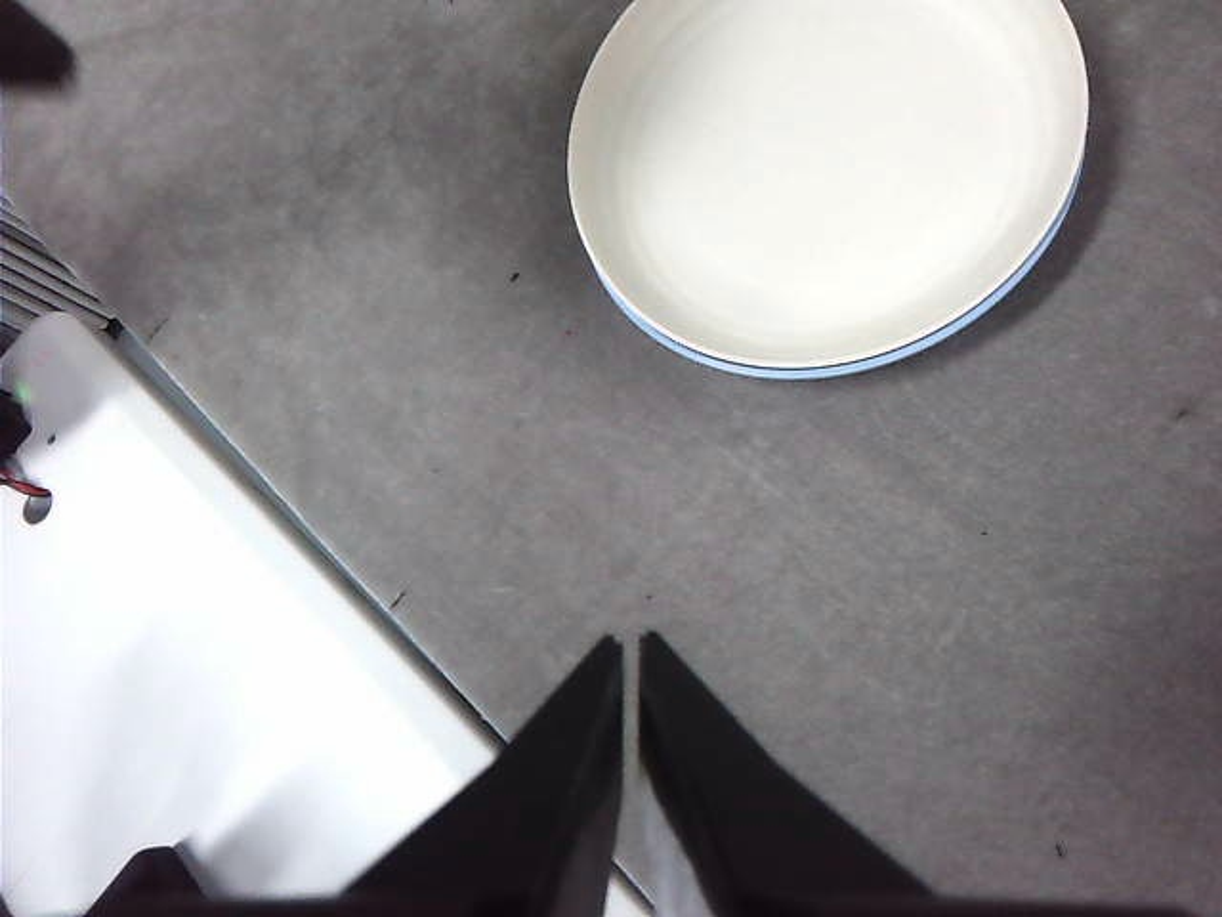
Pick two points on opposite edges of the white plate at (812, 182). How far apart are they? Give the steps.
Physical size ≈ 19.5 cm
Edges: (569, 188), (1072, 188)
Size in pixels = 1072 - 569 = 503 px
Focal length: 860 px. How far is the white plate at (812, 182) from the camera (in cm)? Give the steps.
Distance = focal length · physical size / size in pixels = 860 · 19.5 / 503 = 33.3 cm
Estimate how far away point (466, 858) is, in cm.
7.1
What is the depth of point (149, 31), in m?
0.55
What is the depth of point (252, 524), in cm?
41.0
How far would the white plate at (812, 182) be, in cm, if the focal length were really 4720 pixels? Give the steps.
Distance = focal length · physical size / size in pixels = 4720 · 19.5 / 503 = 183.0 cm
